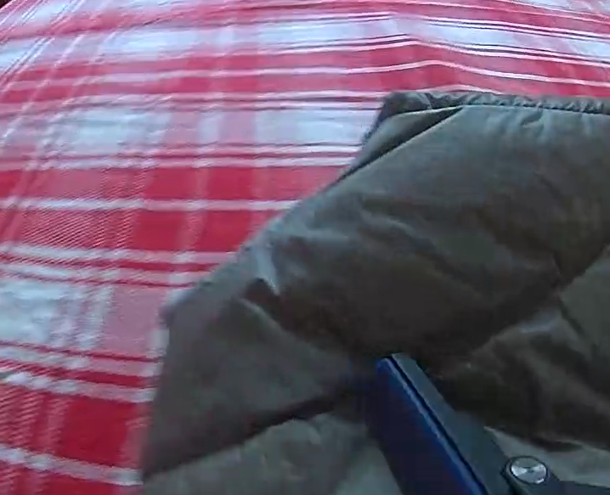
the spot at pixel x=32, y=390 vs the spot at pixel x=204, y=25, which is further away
The spot at pixel x=204, y=25.
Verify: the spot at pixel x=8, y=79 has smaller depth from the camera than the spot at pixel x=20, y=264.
No.
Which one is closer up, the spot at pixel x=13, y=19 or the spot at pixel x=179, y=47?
The spot at pixel x=179, y=47.
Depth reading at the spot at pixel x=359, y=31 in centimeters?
46.3 centimeters.
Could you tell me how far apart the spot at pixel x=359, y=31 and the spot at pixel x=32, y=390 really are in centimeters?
40.7 centimeters.
